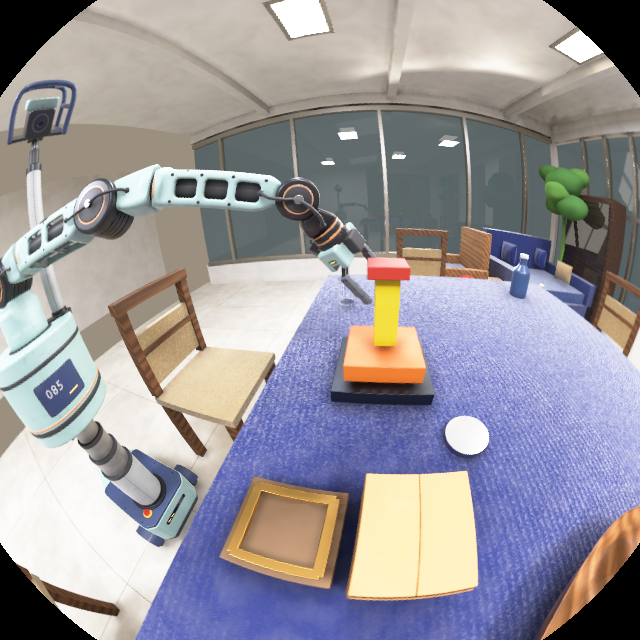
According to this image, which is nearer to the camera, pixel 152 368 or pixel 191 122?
pixel 152 368

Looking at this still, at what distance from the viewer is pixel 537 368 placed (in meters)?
0.462

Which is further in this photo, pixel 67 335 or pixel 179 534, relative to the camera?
pixel 179 534

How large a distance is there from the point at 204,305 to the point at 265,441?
10.787ft

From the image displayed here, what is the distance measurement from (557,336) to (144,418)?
241.6 cm

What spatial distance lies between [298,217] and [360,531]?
433 millimetres

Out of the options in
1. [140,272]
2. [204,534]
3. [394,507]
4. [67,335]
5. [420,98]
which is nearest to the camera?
[394,507]

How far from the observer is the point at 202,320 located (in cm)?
274.9

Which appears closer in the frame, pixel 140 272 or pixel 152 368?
pixel 152 368

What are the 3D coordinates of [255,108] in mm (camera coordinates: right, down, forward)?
(-929, -3047, 2324)

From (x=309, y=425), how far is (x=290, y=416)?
48mm

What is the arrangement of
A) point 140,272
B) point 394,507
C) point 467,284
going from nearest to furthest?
point 394,507
point 467,284
point 140,272

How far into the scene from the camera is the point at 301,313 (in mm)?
2685

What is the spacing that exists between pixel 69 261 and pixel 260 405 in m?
5.149

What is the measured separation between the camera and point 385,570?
12.5cm

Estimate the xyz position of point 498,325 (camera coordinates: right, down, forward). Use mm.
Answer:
(657, 20, 692)

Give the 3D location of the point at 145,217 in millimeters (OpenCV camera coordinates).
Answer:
(-4279, -2514, 4265)

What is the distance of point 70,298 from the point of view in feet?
8.551

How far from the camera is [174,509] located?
2.052 feet

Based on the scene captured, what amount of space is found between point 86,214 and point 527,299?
1.594 m

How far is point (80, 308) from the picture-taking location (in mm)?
2854

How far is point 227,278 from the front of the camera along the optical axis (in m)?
4.095

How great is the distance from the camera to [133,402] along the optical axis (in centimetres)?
143.0
